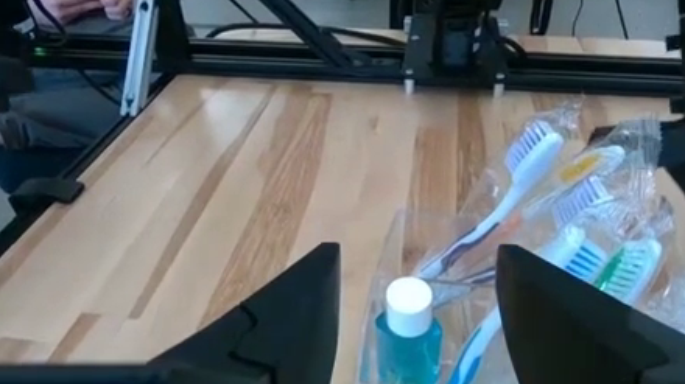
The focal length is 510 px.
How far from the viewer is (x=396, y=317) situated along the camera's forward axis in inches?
9.71

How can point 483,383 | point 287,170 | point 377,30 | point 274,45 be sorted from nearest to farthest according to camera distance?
1. point 483,383
2. point 287,170
3. point 274,45
4. point 377,30

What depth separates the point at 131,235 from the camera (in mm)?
426

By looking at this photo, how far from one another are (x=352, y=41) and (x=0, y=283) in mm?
503

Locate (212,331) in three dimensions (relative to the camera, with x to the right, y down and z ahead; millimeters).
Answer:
(-17, 19, 70)

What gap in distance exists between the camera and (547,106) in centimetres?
56.0

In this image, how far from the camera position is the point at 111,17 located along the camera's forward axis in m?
1.08

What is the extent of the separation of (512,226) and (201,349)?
19.8 cm

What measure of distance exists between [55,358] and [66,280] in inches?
2.70

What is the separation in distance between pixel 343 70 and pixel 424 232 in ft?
0.92

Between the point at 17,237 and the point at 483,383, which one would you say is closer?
the point at 483,383

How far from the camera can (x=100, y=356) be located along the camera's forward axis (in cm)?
33.8

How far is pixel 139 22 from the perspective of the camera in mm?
592

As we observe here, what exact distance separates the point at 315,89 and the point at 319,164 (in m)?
0.15

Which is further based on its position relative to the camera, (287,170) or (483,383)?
(287,170)

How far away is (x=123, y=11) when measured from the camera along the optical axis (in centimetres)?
108.3

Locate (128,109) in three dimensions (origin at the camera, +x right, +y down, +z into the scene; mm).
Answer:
(-241, -94, 582)

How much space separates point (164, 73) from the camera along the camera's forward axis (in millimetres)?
656

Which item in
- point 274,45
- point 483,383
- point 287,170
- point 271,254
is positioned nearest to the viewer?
point 483,383

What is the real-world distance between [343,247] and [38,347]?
0.22m

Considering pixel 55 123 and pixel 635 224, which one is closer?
pixel 635 224

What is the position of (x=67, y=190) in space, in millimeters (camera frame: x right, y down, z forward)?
(-245, -2, 465)

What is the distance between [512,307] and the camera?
0.09m
